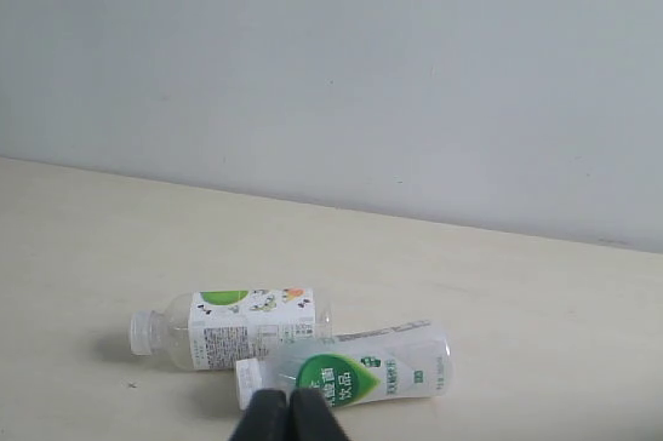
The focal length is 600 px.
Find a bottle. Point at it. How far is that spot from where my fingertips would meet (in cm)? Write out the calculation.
Where the fingertips would meet: pixel (292, 435), depth ≈ 12.0 cm
Bottle: pixel (209, 330), depth ≈ 52.4 cm
Ahead = object depth - fingertip depth = 52.4 - 12.0 = 40.4 cm
Right of the fingertips ≈ -6.8 cm
Down from the fingertips ≈ 2.1 cm
Straight-line distance = √(ahead² + right² + down²) = √(40.4² + (-6.8)² + 2.1²) = 41.0 cm
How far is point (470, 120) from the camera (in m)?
0.697
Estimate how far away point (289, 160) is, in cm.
81.4
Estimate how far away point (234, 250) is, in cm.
73.7
